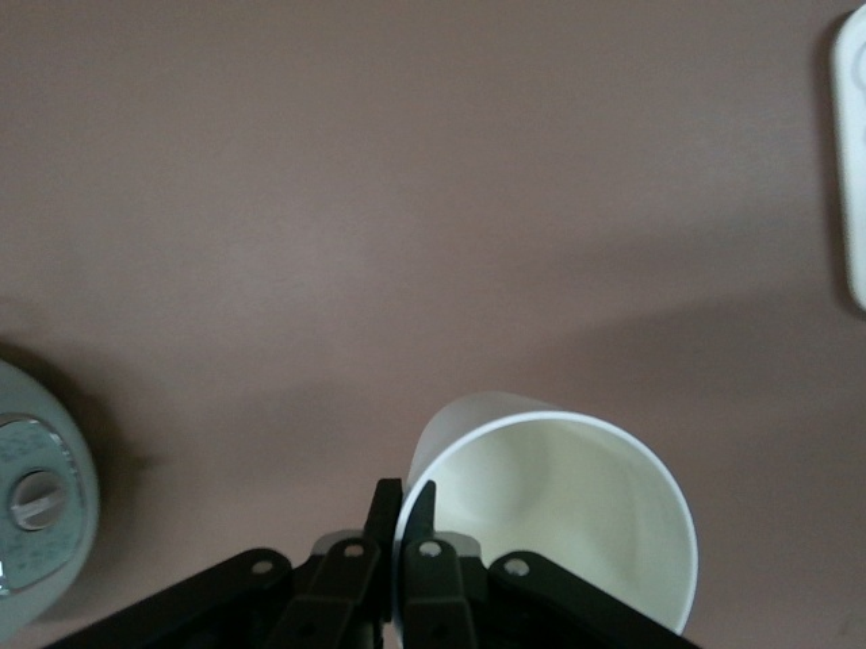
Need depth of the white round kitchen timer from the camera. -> 37.1 centimeters.
